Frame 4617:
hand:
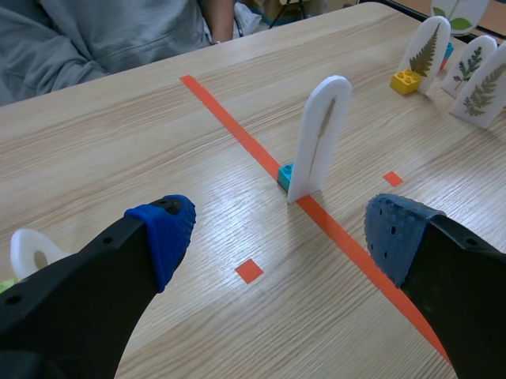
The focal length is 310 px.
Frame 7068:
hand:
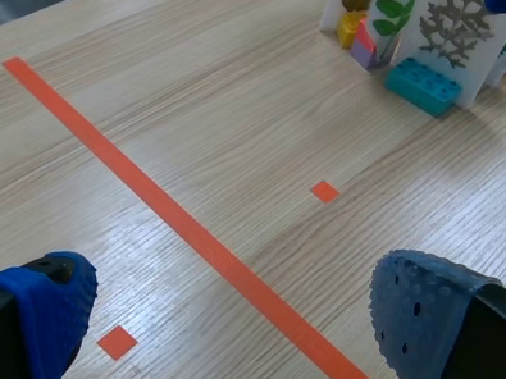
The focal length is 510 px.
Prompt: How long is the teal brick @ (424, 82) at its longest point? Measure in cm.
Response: roughly 6.9 cm

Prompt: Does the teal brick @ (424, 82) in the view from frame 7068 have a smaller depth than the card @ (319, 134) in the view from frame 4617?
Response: no

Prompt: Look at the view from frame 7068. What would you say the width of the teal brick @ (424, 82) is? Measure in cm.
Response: roughly 3.9 cm

